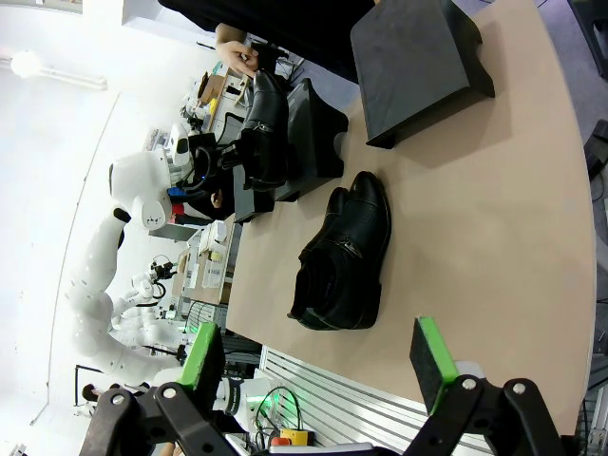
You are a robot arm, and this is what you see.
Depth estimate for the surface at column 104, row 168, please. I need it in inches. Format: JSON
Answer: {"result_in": 179}
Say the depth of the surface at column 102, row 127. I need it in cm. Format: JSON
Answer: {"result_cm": 464}
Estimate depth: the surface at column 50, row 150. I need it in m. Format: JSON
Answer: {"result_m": 4.06}
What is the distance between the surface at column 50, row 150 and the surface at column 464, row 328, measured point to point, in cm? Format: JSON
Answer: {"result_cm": 564}
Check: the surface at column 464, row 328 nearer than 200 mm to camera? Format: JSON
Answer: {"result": false}
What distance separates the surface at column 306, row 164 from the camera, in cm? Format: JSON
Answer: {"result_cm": 73}
